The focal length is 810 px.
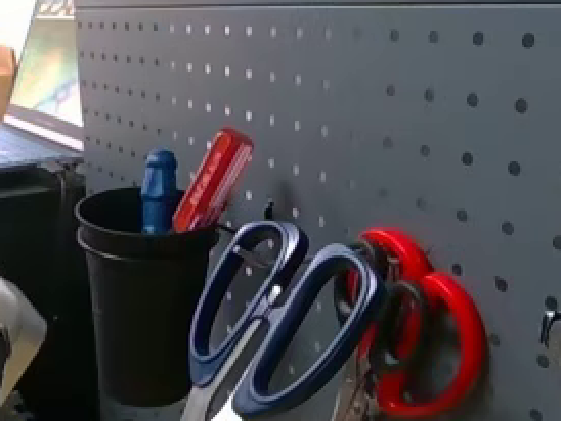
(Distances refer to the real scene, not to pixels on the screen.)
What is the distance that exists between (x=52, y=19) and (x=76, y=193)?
313 millimetres

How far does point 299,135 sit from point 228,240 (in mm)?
98

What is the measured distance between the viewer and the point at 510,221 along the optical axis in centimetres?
32.5

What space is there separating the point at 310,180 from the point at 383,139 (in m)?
0.062

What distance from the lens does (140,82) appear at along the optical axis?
1.947ft

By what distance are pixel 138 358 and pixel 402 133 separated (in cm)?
20.5

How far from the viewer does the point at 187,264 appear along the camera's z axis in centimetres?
45.0

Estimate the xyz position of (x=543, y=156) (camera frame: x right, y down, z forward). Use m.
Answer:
(0.095, -0.019, 0.309)

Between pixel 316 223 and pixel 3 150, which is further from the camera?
pixel 3 150

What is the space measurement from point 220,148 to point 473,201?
158mm

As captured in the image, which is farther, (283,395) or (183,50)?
(183,50)

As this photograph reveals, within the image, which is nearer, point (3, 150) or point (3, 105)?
point (3, 150)

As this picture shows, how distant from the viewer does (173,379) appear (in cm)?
48.0

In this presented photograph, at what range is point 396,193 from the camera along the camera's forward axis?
0.378 metres

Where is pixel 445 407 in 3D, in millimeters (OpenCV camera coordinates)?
(72, 88, 361)

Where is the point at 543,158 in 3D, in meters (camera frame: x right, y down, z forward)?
(0.095, -0.018, 0.309)

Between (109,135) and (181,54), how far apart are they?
0.497 ft

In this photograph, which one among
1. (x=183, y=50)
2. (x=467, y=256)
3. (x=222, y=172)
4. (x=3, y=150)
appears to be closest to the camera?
(x=467, y=256)

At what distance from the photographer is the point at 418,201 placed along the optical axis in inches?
14.43

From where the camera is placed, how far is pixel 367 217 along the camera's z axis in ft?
1.303

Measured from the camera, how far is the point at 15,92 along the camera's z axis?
3.590 feet

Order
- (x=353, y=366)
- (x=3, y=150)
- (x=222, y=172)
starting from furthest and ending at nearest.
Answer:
(x=3, y=150)
(x=222, y=172)
(x=353, y=366)

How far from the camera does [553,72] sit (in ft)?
0.992
